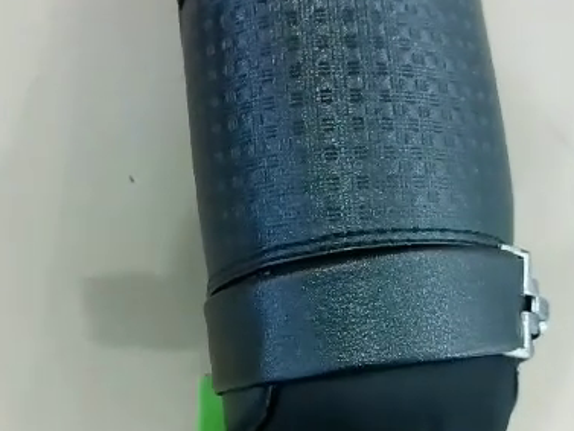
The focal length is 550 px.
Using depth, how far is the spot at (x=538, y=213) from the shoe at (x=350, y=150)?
Looks like 0.135 metres.

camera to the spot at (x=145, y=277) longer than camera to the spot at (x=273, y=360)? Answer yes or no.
yes

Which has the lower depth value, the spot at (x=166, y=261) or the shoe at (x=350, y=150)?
The shoe at (x=350, y=150) is the nearer one.

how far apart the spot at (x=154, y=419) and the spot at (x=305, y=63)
It comes to 0.159 metres.

